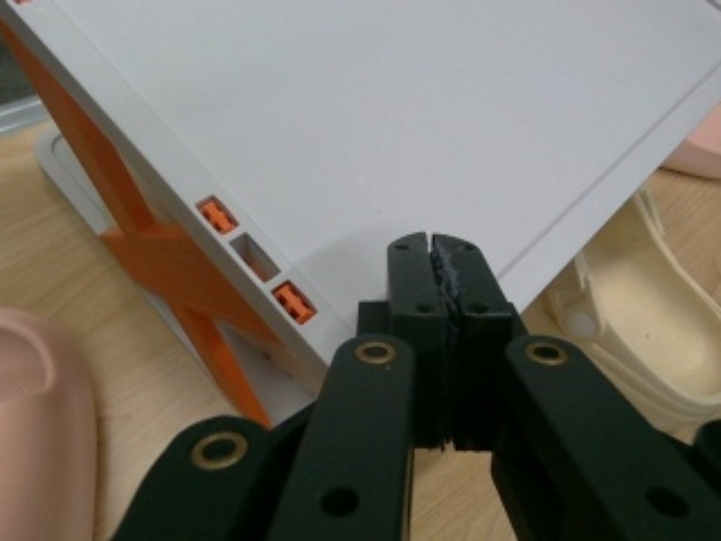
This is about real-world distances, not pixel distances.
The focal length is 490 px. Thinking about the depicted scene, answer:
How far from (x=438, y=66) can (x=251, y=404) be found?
17.0cm

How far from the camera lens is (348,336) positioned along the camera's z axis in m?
0.09

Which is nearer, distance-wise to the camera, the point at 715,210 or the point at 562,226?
the point at 562,226

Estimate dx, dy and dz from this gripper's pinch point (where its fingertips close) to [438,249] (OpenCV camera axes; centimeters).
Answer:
(0.1, -0.6, -1.3)

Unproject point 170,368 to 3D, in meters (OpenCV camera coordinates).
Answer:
(-0.100, 0.052, 0.261)

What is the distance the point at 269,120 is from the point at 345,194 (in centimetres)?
2.8

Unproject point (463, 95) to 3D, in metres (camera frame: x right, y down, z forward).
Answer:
(0.030, -0.051, 0.142)

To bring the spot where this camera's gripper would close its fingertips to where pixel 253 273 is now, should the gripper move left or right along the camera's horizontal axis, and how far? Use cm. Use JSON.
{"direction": "left", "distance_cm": 3.7}

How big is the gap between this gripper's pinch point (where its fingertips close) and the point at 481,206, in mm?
29

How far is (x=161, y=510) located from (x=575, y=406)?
50 mm

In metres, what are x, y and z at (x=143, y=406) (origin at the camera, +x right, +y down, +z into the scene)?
(-0.109, 0.069, 0.250)

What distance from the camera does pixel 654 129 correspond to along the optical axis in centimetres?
15.1

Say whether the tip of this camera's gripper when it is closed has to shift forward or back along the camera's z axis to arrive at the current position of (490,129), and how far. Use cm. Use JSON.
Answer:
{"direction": "forward", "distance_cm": 2.7}

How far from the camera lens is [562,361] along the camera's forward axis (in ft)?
0.23

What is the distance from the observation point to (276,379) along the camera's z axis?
0.849ft

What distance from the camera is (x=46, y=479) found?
7.66 inches

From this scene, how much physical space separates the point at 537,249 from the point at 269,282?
0.201 ft

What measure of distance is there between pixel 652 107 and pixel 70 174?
0.992 feet

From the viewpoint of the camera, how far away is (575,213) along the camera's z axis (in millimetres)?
128

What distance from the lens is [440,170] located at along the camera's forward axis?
12.9cm

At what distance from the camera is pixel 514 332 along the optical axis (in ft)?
0.27

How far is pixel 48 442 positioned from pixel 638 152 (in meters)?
0.24

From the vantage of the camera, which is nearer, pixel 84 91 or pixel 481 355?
pixel 481 355

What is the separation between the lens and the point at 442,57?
0.15 m

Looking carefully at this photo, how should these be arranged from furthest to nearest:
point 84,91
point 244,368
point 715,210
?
point 715,210 → point 244,368 → point 84,91

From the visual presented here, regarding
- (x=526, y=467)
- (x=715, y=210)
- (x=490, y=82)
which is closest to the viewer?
(x=526, y=467)

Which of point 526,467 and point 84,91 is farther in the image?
point 84,91
